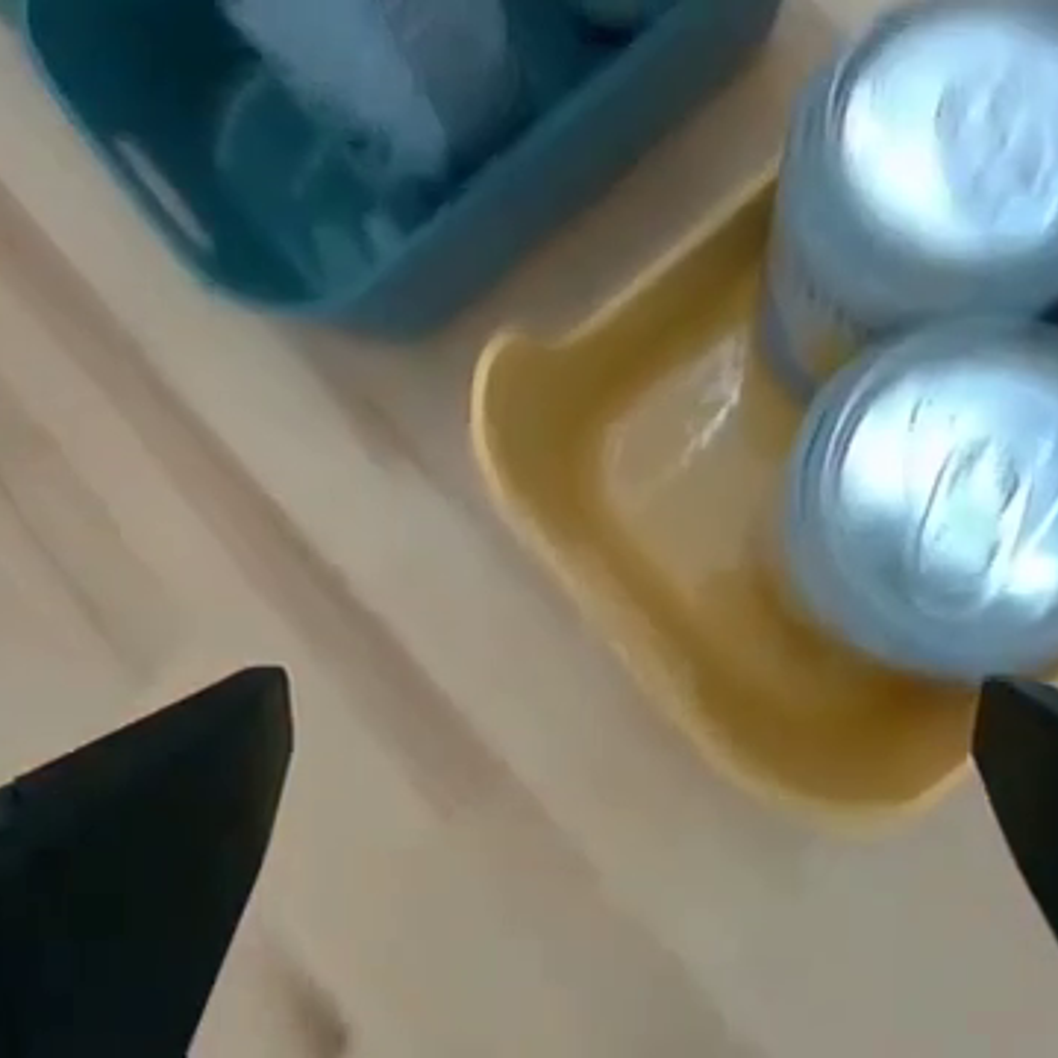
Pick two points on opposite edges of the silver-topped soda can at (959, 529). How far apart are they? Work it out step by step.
Actual size ~ 6.4 cm
Edge pixels: (913, 668), (1028, 325)
Apparent size = sqrt((1028 - 913)**2 + (668 - 325)**2) = 362 px
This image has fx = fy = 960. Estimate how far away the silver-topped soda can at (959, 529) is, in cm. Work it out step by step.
Depth = focal length * actual size / apparent size = 960 * 6.4 / 362 = 17.0 cm
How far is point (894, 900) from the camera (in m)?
0.276
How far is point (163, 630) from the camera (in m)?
0.320
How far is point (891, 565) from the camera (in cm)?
16.7
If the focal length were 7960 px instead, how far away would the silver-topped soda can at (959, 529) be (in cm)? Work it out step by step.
Depth = focal length * actual size / apparent size = 7960 * 6.4 / 362 = 140.7 cm
